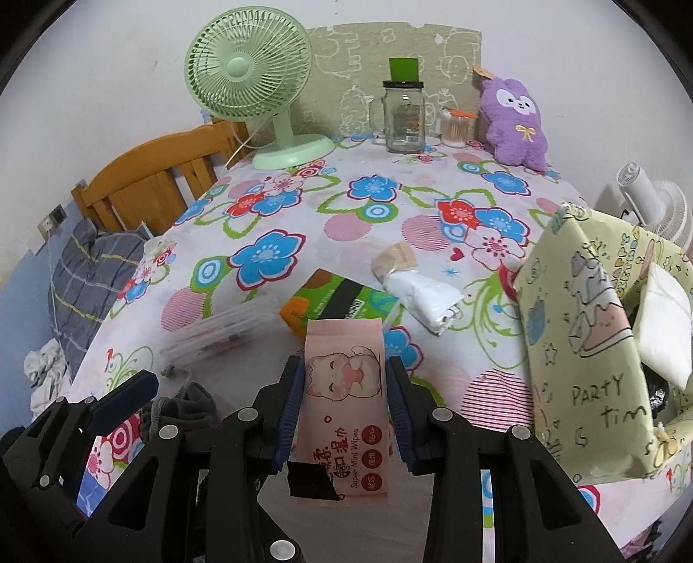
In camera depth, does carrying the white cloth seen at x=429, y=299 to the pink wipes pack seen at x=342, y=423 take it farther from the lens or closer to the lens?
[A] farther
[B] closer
B
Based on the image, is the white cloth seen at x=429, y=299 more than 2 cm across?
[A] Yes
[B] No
A
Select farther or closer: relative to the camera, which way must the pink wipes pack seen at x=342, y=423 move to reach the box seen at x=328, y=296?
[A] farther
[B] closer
A
